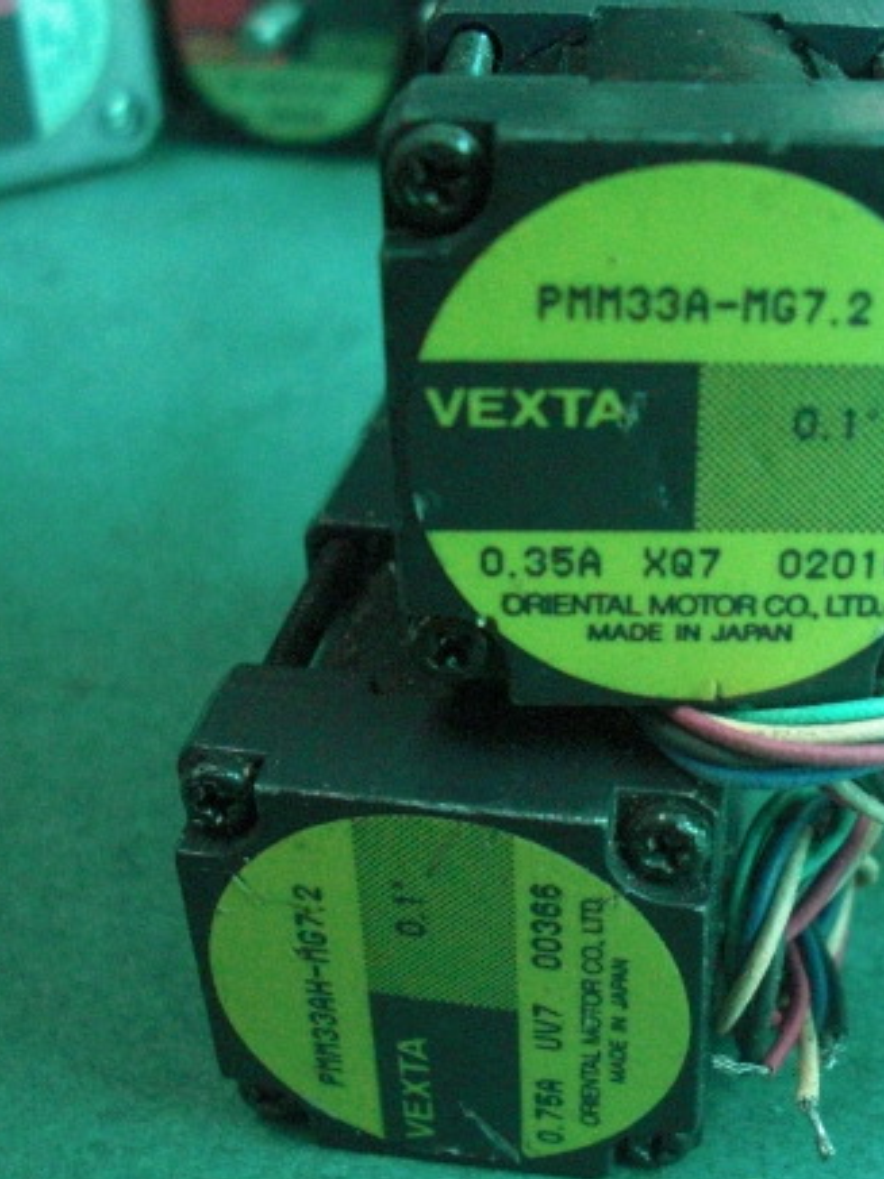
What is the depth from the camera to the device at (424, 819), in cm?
12.1
